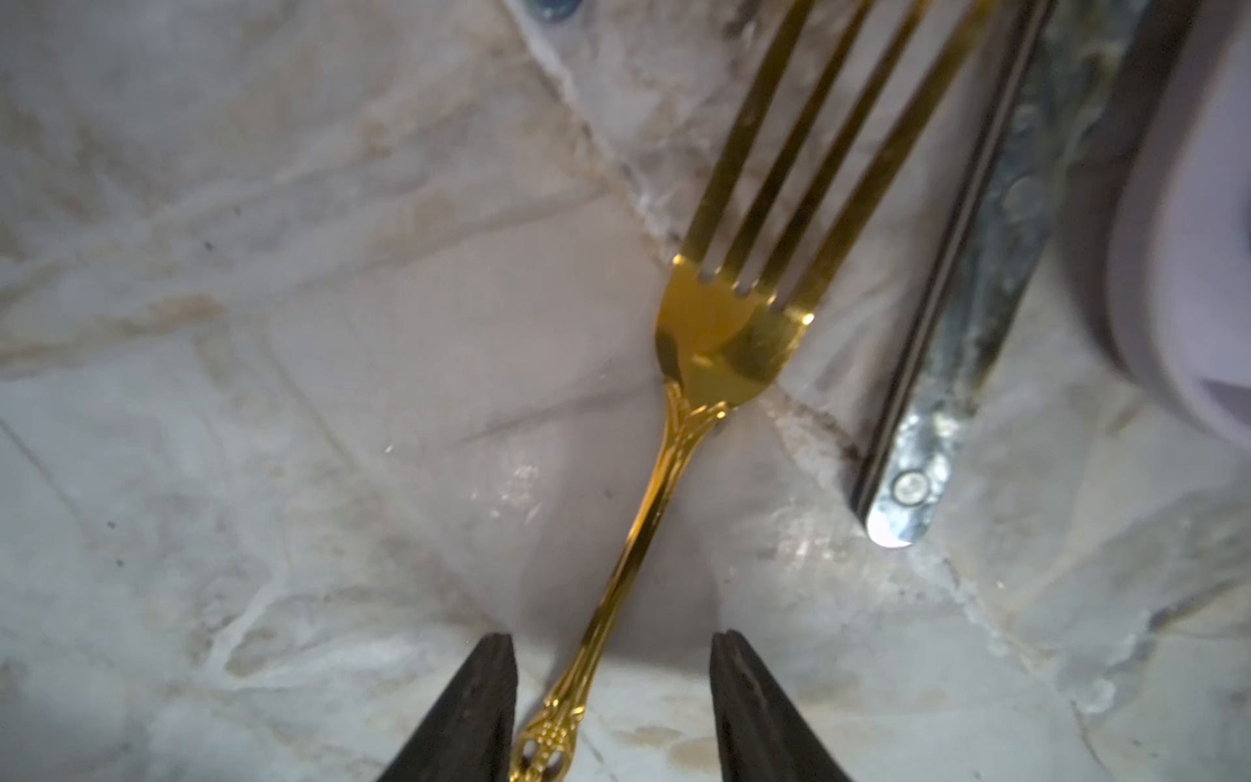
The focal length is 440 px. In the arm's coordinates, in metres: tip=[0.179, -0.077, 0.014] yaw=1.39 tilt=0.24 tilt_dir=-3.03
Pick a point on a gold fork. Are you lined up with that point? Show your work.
Gold fork: at (732, 330)
Spot straight below the gripper: (620, 631)
Offset right in the picture ≈ 0.022 m
Offset up in the picture ≈ 0.065 m
Picture right, in the arm's axes = (cos(yaw), sin(yaw)) = (cos(1.39), sin(1.39)) = (0.180, 0.984)
Picture up, in the arm's axes = (-sin(yaw), cos(yaw)) = (-0.984, 0.180)
Move = offset right × picture right + offset up × picture up = 0.022 × (0.180, 0.984) + 0.065 × (-0.984, 0.180) = (-0.060, 0.033) m
New position = tip + move = (0.179, -0.077) + (-0.060, 0.033) = (0.119, -0.044) m
Distance to move = √((-0.060)² + 0.033²) = 0.068 m
Lined up (within 0.02 m)? 0.068 ≥ 0.02, so no
